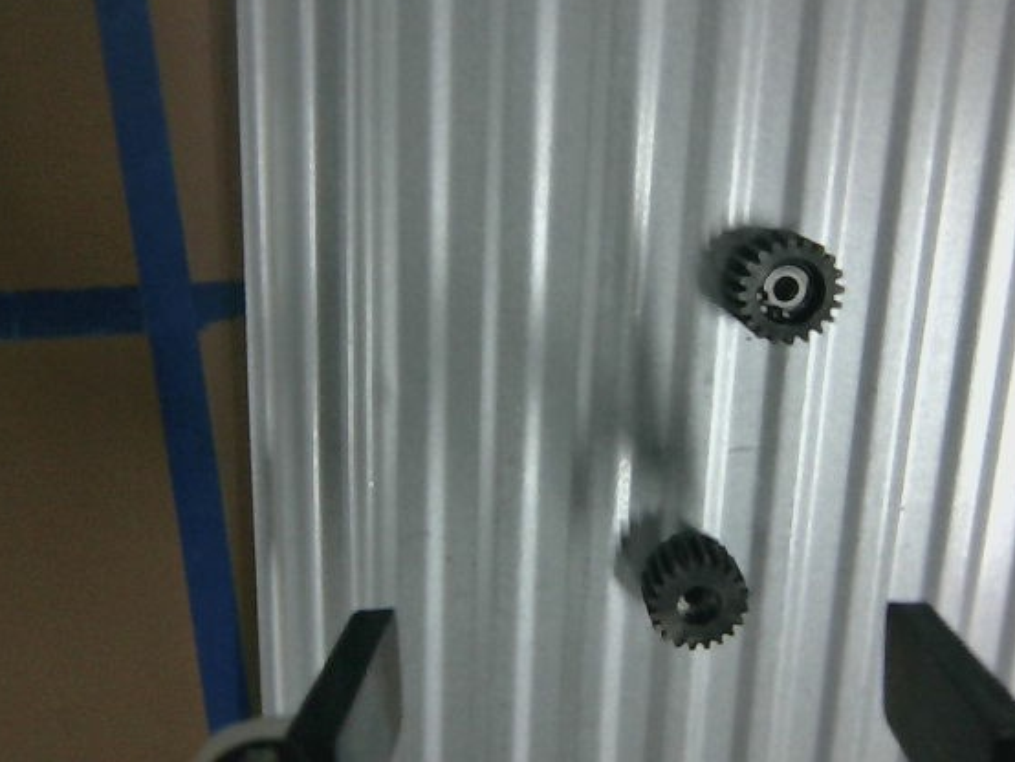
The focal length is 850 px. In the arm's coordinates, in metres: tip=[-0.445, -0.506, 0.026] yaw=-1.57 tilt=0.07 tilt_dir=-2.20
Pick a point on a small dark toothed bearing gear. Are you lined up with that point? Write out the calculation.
Small dark toothed bearing gear: pixel (693, 583)
Spot straight below the gripper: (618, 555)
Error right in the picture ≈ 0.015 m
Error up in the picture ≈ -0.001 m
Picture right, in the arm's axes = (cos(yaw), sin(yaw)) = (cos(-1.57), sin(-1.57)) = (0.001, -1.000)
Picture up, in the arm's axes = (-sin(yaw), cos(yaw)) = (1.000, 0.001)
Move = error right * picture right + error up * picture up = 0.015 * (0.001, -1.000) + (-0.001) * (1.000, 0.001) = (-0.001, -0.015) m
New position = tip + move = (-0.445, -0.506) + (-0.001, -0.015) = (-0.446, -0.521) m
Distance to move = sqrt((-0.001)^2 + (-0.015)^2) = 0.015 m
Lined up (within 0.02 m)? 0.015 < 0.02, so yes
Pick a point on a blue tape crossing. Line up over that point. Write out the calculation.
Blue tape crossing: pixel (206, 532)
Spot straight below the gripper: (618, 555)
Error right in the picture ≈ -0.091 m
Error up in the picture ≈ 0.010 m
Picture right, in the arm's axes = (cos(yaw), sin(yaw)) = (cos(-1.57), sin(-1.57)) = (0.001, -1.000)
Picture up, in the arm's axes = (-sin(yaw), cos(yaw)) = (1.000, 0.001)
Move = error right * picture right + error up * picture up = -0.091 * (0.001, -1.000) + 0.010 * (1.000, 0.001) = (0.010, 0.091) m
New position = tip + move = (-0.445, -0.506) + (0.010, 0.091) = (-0.435, -0.415) m
Distance to move = sqrt(0.010^2 + 0.091^2) = 0.092 m
Lined up already (within 0.02 m)? 0.092 >= 0.02, so no
